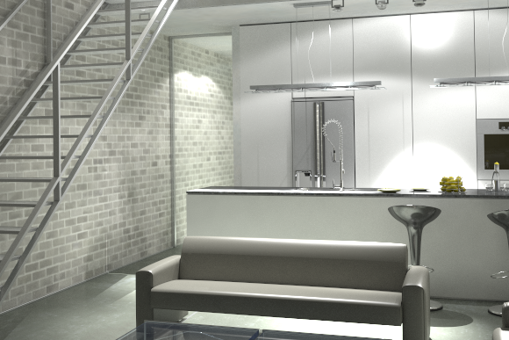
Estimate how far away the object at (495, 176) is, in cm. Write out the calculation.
Edges: (494, 162), (495, 191)
Real size ~ 29.6 cm
Apparent size = sqrt((495 - 494)**2 + (191 - 162)**2) = 29 px
Focal length ~ 780 px
Distance from the camera = focal length * real size / apparent size = 780 * 29.6 / 29 = 796.1 cm
